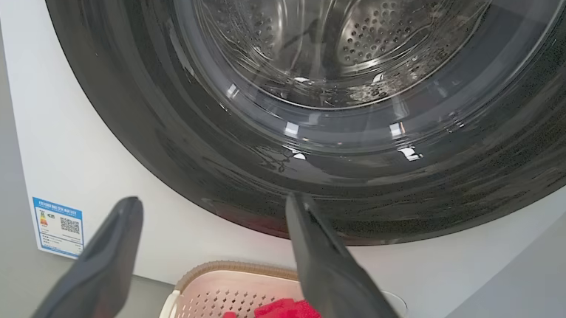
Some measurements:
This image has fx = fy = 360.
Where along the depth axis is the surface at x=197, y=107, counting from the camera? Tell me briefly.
Roughly 30.8 centimetres from the viewpoint.
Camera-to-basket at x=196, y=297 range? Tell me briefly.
Depth: 43.2 centimetres.
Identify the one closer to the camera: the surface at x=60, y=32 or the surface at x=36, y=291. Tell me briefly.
The surface at x=60, y=32 is in front.
